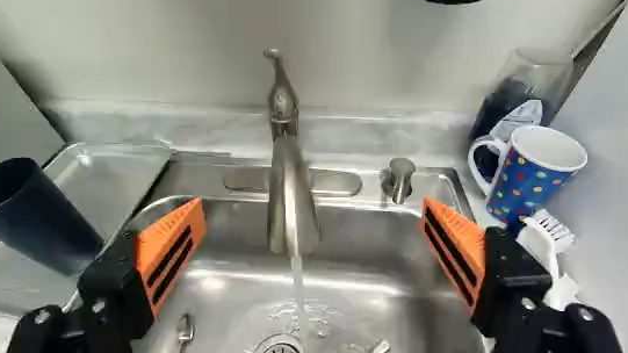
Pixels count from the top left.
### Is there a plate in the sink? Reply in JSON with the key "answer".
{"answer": "no"}

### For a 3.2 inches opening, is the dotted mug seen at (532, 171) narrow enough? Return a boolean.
false

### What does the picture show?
A robot gripper's orange fingers over a metal sink with the water running and cups on either side.

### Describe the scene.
A stainless steel sink is seen from above, with water running from its faucet. A dark cup sits in a tray on the left, and a blue mug with colourful dots stands on the right near a white brush. Two orange and black gripper fingers reach in from the sides.

